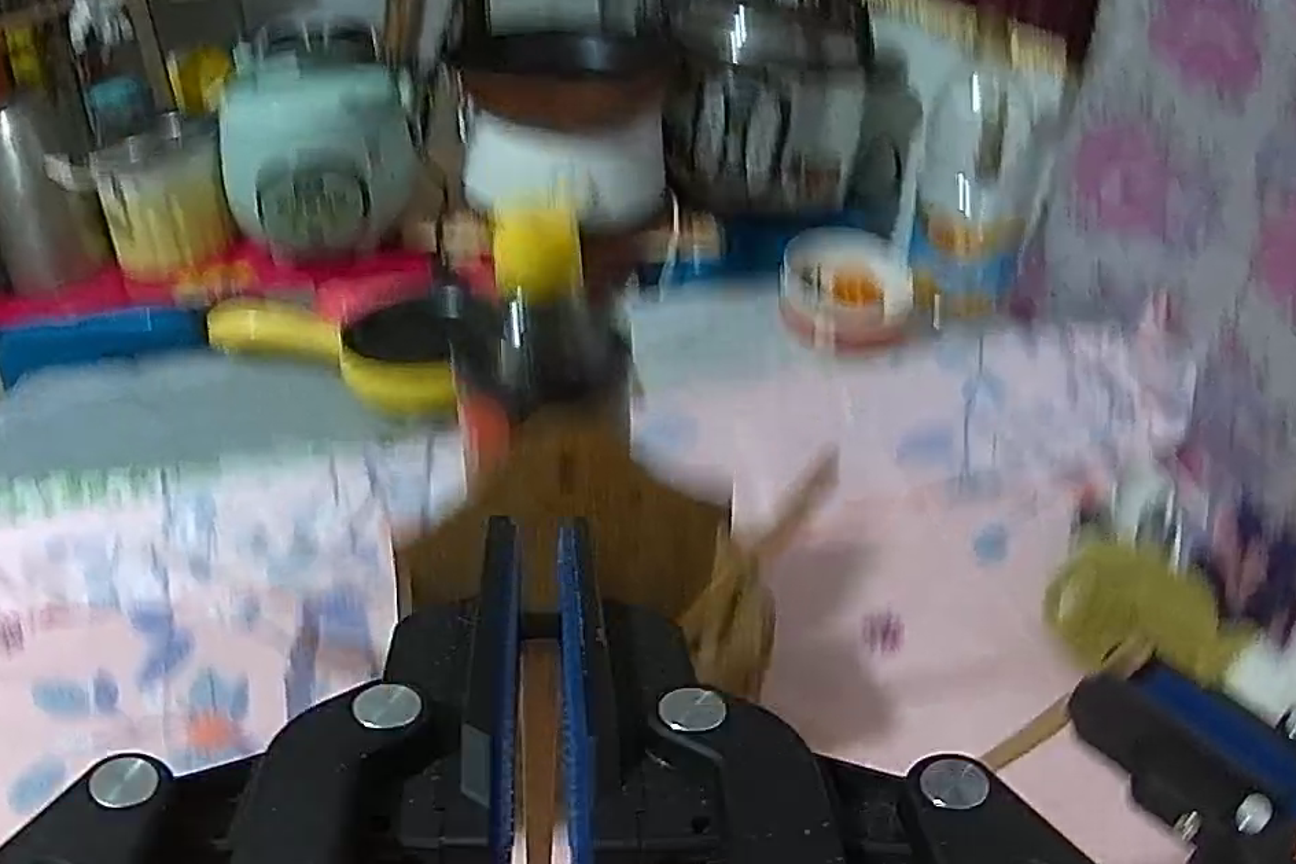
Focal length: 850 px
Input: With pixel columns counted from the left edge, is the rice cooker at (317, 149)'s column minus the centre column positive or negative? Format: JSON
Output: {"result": "negative"}
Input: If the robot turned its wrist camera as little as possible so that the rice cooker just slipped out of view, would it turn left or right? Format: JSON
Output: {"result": "right"}
